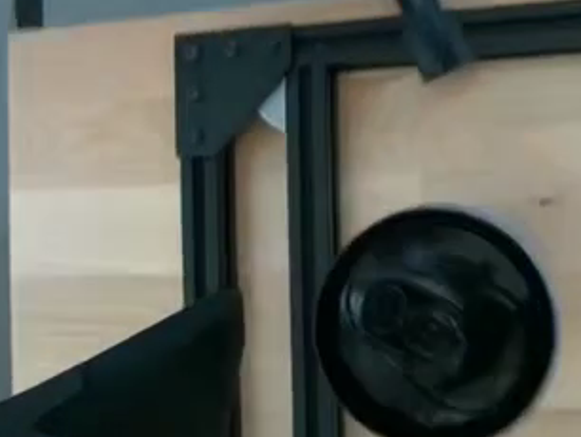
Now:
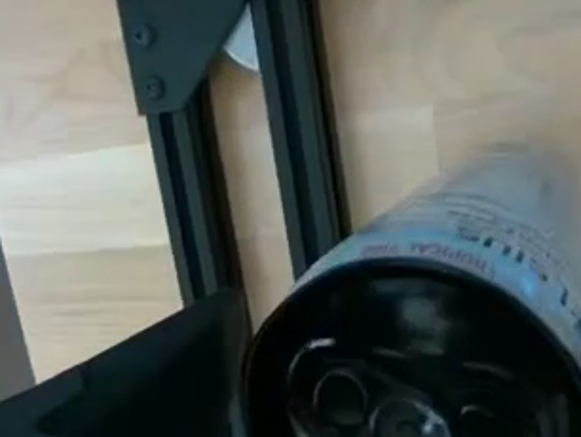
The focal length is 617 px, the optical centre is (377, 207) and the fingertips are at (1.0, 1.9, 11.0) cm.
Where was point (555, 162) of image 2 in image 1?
[516, 228]
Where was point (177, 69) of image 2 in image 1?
[216, 123]
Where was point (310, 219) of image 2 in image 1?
[311, 259]
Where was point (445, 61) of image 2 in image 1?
[434, 143]
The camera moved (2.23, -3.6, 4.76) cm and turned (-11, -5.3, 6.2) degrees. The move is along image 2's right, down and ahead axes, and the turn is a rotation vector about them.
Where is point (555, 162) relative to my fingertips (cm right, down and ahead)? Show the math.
In image 1: (516, 228)
Lens distortion: small
With the camera's turn undone = (516, 228) rotated by (11, 5.3, -6.2) degrees = (575, 89)
Parallax in y = 89 - 162 = -73 px
Pixels from centre = 89 - 207 = -118 px
Depth = (focal length · move down - pixels from centre · move ahead) / parallax = (617 · (-3.6) - (-118) · 4.76) / (-73) = (-2221.2 - (-561.68)) / (-73) = -1659.52 / (-73) = 22.7 cm
Right of the camera = (x - centre x) · depth / focal length = (555 - 377) · 22.7 / 617 = 6.5 cm
Down from the camera = (y - centre y) · depth / focal length = (162 - 207) · 22.7 / 617 = -1.7 cm
Offset = (right, down, depth) - fingertips = (6.5, -1.7, 22.7) - (1.0, 1.9, 11.0) = (5.5, -3.6, 11.7) cm
Between the fingers? no
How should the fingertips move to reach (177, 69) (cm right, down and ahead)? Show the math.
In image 1: (216, 123)
Lens distortion: small
With the camera's turn undone = (216, 123) rotated by (11, 5.3, -6.2) degrees = (255, 16)
Parallax in x = 255 - 177 = 78 px
Pixels from centre = 255 - 377 = -122 px
Depth = (focal length · move right - pixels from centre · move ahead) / parallax = (617 · 2.23 - (-122) · 4.76) / 78 = (1375.91 - (-580.72)) / 78 = 1956.63 / 78 = 25.1 cm
Right of the camera = (x - centre x) · depth / focal length = (177 - 377) · 25.1 / 617 = -8.1 cm
Down from the camera = (y - centre y) · depth / focal length = (69 - 207) · 25.1 / 617 = -5.6 cm
Offset = (right, down, depth) - fingertips = (-8.1, -5.6, 25.1) - (1.0, 1.9, 11.0) = (-9.1, -7.5, 14.1) cm
Between the fingers? no
